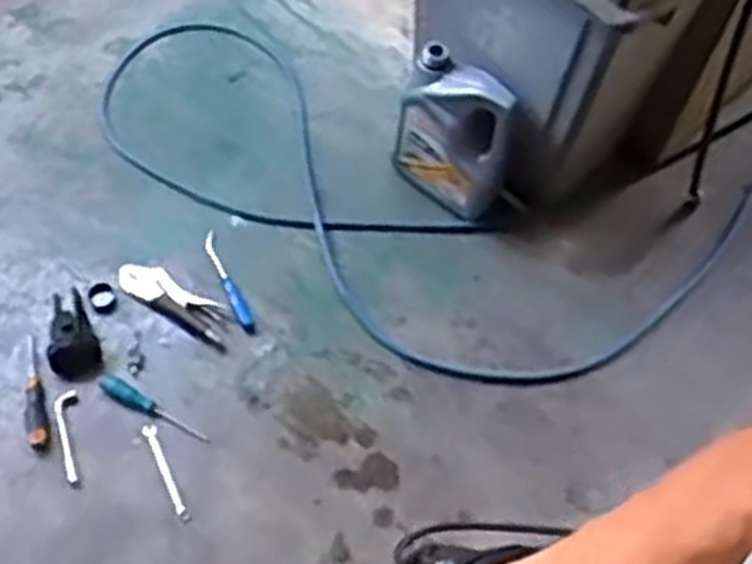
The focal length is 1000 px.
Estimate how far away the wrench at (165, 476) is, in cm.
153.7
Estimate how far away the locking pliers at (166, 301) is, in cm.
168.5
